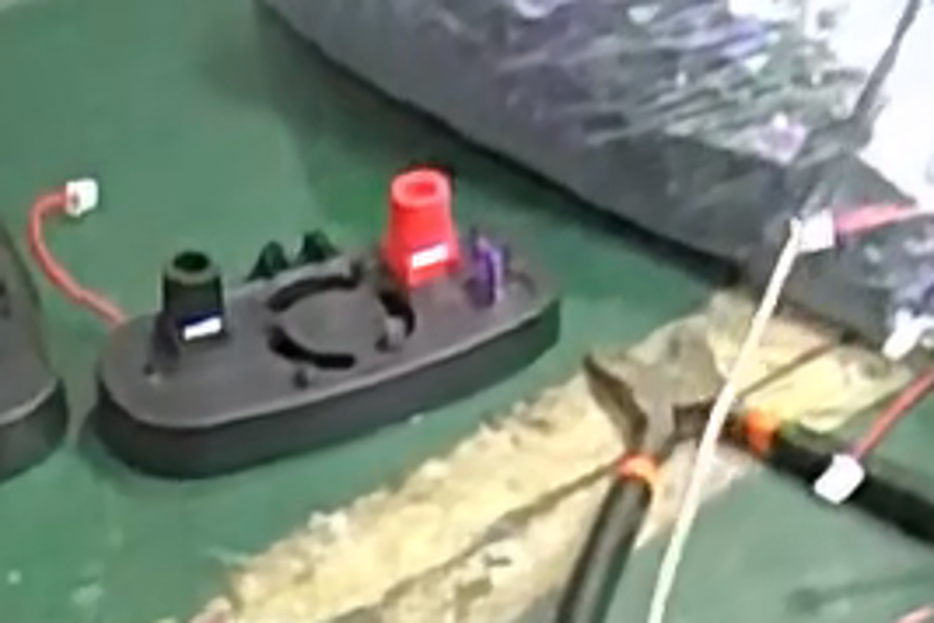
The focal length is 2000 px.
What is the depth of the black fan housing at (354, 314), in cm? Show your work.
Opposite edges: (95, 433), (529, 272)
Actual size ≈ 10.9 cm
Apparent size = √((529 - 95)² + (433 - 272)²) = 463 px
Distance = focal length · actual size / apparent size = 2000 · 10.9 / 463 = 47.1 cm
